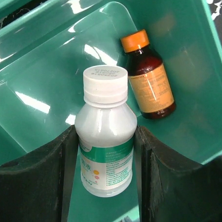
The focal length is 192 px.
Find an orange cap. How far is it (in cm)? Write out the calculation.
Location: (135, 41)
Endpoints: (123, 46), (147, 36)
Size in the image = sqrt((147 - 123)**2 + (46 - 36)**2) = 26 px
Physical size ~ 2.7 cm
Distance from the camera = focal length * physical size / size in the image = 192 * 2.7 / 26 = 19.9 cm
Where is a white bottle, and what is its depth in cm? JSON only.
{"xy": [106, 134], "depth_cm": 12.0}
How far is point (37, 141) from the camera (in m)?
0.25
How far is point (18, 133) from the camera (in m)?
0.24
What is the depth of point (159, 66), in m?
0.21
